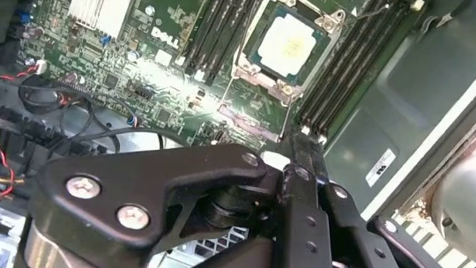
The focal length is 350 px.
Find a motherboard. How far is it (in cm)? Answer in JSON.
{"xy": [224, 51], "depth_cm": 32.8}
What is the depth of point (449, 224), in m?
0.42
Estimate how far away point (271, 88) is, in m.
0.34
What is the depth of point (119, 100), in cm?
35.0
